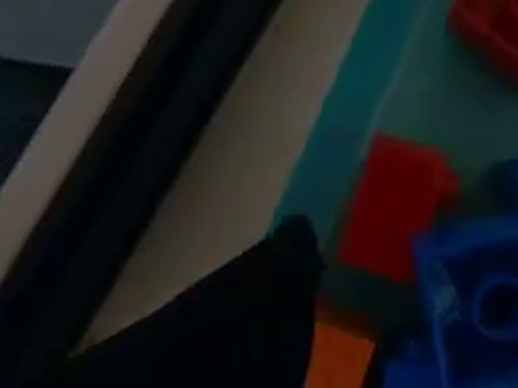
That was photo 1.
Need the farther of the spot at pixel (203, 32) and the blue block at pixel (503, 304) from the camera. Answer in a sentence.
The spot at pixel (203, 32) is more distant.
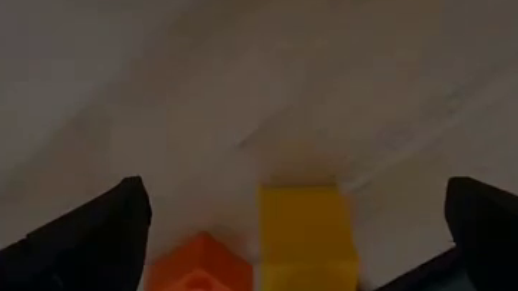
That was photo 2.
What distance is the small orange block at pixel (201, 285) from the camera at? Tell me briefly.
7.1 inches from the camera.
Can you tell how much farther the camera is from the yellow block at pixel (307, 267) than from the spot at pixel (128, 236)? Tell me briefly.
2.3 inches behind.
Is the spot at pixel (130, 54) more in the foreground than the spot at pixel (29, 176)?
yes
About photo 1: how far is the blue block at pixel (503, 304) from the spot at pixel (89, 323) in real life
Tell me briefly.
Approximately 4.5 inches.
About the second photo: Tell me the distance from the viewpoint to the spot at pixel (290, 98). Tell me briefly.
Approximately 6.2 inches.
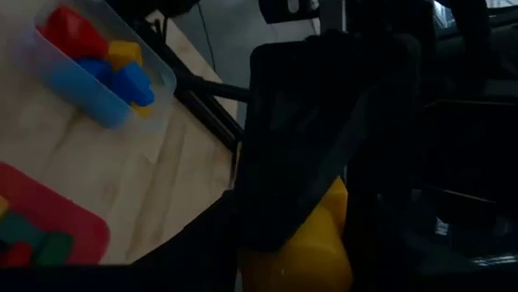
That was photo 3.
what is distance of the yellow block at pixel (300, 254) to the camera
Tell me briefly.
2.9 inches or so.
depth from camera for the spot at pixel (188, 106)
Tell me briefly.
Roughly 24.0 inches.
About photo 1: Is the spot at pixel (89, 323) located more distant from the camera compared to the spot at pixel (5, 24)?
no
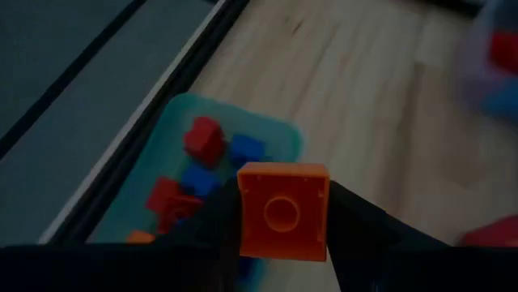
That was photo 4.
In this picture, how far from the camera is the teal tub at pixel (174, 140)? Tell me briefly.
10.3 inches.
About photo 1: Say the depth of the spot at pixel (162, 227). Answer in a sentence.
I'd say 7.5 inches.
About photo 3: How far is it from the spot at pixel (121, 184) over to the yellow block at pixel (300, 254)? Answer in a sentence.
That's roughly 15.5 inches.
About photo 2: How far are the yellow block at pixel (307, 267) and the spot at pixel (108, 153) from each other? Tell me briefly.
Best guess: 3.2 inches.
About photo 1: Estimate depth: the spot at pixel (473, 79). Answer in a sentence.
It's 6.7 inches away.
